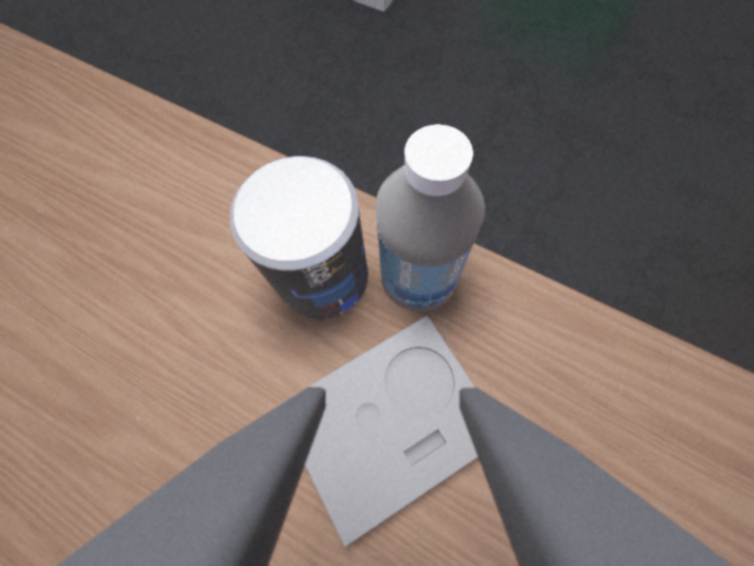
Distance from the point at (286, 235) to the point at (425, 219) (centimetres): 7.6
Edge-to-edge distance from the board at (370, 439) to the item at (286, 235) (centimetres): 3.6
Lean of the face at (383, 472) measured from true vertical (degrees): 90
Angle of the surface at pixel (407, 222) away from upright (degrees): 30
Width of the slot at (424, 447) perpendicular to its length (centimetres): 1.0
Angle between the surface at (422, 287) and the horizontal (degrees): 90
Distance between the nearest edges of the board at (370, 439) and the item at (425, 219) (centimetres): 0.6
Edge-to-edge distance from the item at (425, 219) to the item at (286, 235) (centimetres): 1.0
